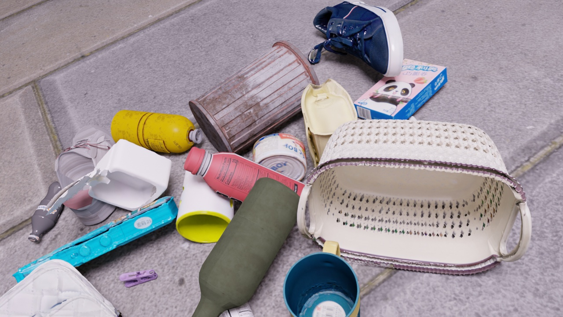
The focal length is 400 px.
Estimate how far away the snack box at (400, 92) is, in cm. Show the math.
Endpoints: (366, 119), (431, 63)
Physical span ≈ 15.0 cm
Apparent span = √((431 - 366)² + (119 - 63)²) = 86 px
Depth = focal length × physical span / apparent span = 400 × 15.0 / 86 = 69.8 cm
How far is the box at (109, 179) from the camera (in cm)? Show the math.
Endpoints: (49, 213), (131, 143)
Physical span ≈ 16.5 cm
Apparent span = √((131 - 49)² + (213 - 143)²) = 108 px
Depth = focal length × physical span / apparent span = 400 × 16.5 / 108 = 61.1 cm
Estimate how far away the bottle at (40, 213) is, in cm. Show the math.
Endpoints: (60, 184), (28, 239)
Physical span ≈ 10.8 cm
Apparent span = √((60 - 28)² + (239 - 184)²) = 64 px
Depth = focal length × physical span / apparent span = 400 × 10.8 / 64 = 67.5 cm
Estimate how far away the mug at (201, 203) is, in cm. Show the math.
Endpoints: (198, 175), (198, 242)
Physical span ≈ 10.3 cm
Apparent span = 242 - 175 = 67 px
Depth = focal length × physical span / apparent span = 400 × 10.3 / 67 = 61.5 cm
